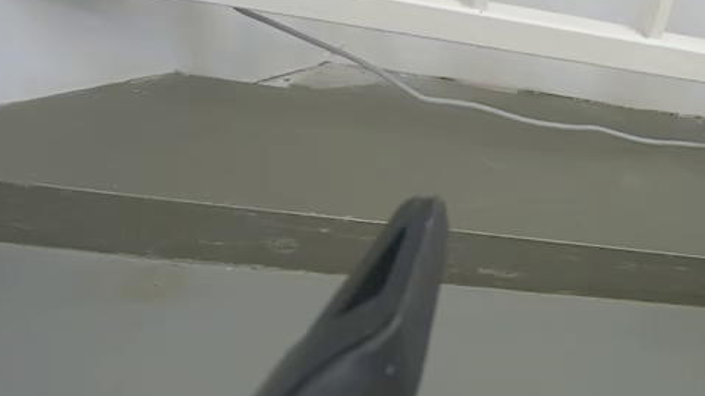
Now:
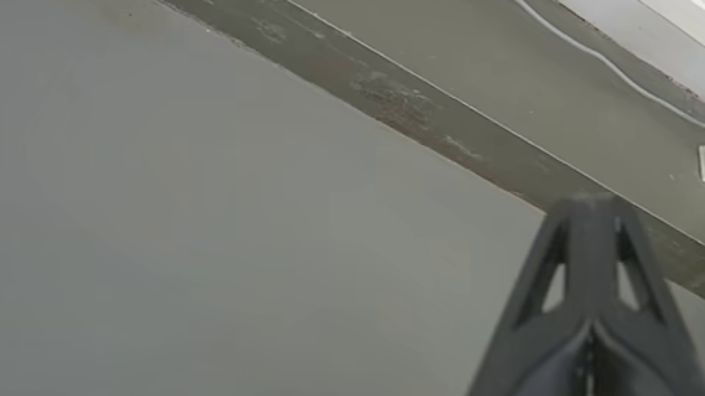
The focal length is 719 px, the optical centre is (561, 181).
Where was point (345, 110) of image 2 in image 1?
hidden
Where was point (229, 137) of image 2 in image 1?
[277, 359]
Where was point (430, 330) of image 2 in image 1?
out of view
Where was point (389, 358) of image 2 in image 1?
out of view
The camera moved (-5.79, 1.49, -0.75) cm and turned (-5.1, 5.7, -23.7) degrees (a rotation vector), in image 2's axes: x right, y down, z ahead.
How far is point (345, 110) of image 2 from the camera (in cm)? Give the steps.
In image 1: hidden, so can't triangulate
Depth ≈ 73.4 cm
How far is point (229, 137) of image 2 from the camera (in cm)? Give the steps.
In image 1: (277, 359)
Lens distortion: small
Corrected for the turn = (277, 359) rotated by (5.1, -5.7, 23.7) degrees = (159, 153)
Disparity in x = 159 − 229 = -70 px
Pixels from centre = 159 − 561 = -402 px
Depth = (focal length × move right − pixels from centre × move ahead) / disparity = (719 × (-5.79) − (-402) × (-0.75)) / (-70) = (-4163.01 − 301.5) / (-70) = -4464.51 / (-70) = 63.8 cm
